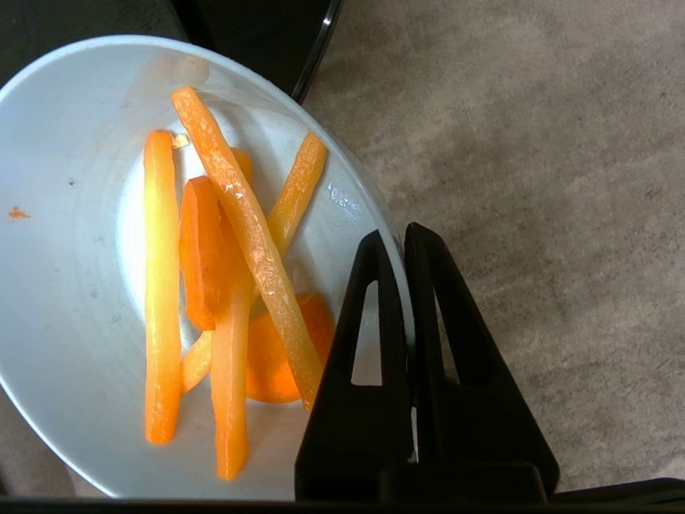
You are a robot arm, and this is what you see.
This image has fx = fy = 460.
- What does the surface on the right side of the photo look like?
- mottled grey-brown
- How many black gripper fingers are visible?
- There are two black gripper fingers.
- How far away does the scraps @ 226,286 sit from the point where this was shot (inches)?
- Approximately 4.7 inches.
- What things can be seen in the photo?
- a bowl, orange vegetable pieces, black gripper fingers, a mottled surface
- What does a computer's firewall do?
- blocks unwanted network traffic
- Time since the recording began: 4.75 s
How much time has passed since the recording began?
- 4.75 seconds have passed since the recording began.
